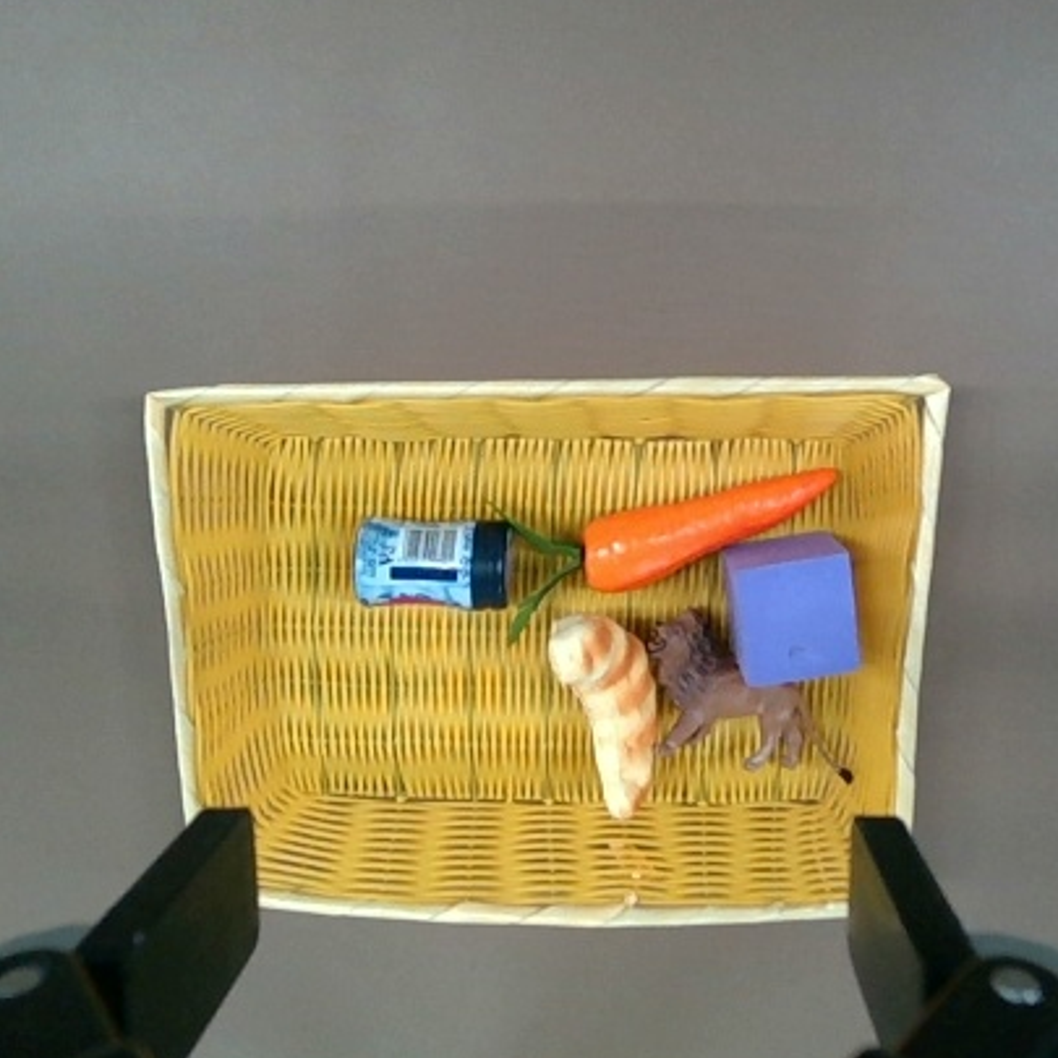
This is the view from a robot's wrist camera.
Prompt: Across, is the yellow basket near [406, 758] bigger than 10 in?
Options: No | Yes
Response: Yes

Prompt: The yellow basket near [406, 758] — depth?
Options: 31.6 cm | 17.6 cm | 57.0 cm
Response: 57.0 cm

